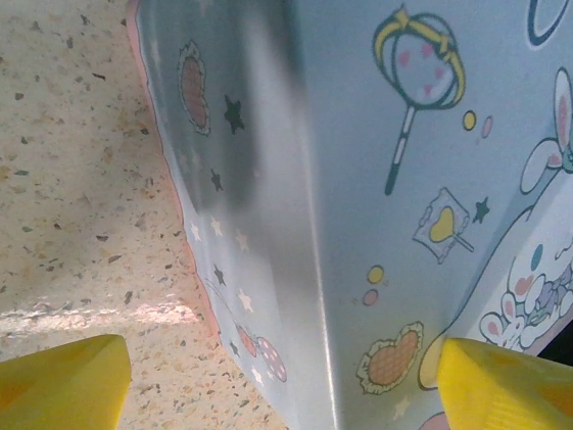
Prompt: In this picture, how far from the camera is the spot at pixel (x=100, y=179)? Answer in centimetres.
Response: The spot at pixel (x=100, y=179) sits about 11 centimetres away.

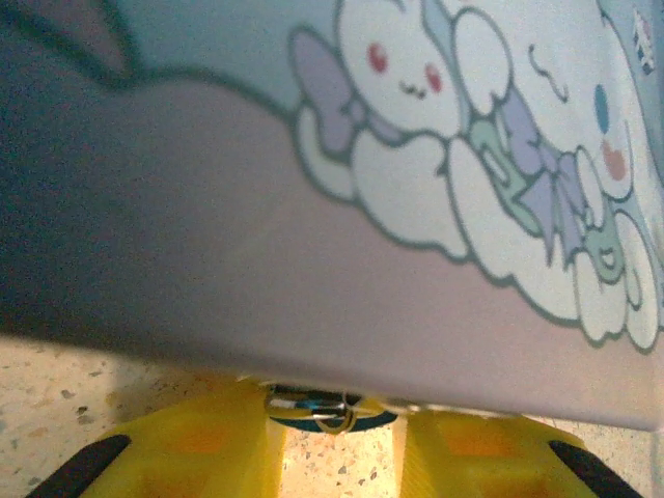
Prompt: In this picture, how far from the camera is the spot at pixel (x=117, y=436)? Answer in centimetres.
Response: The spot at pixel (x=117, y=436) sits about 6 centimetres away.

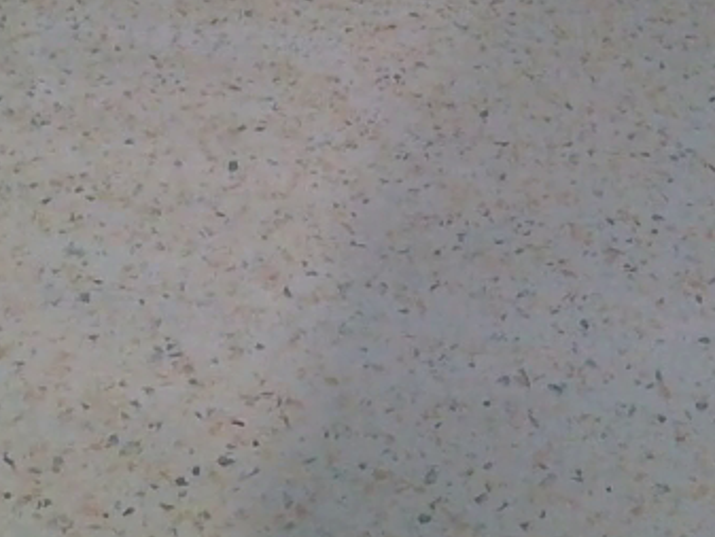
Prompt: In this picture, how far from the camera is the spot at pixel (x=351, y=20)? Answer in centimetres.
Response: The spot at pixel (x=351, y=20) sits about 34 centimetres away.

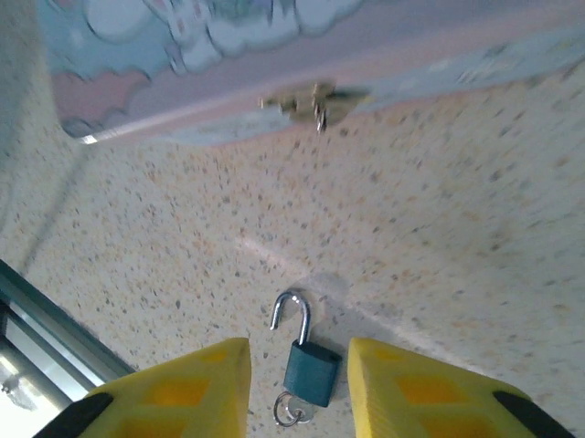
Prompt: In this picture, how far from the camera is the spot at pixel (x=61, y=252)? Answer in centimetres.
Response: The spot at pixel (x=61, y=252) sits about 26 centimetres away.

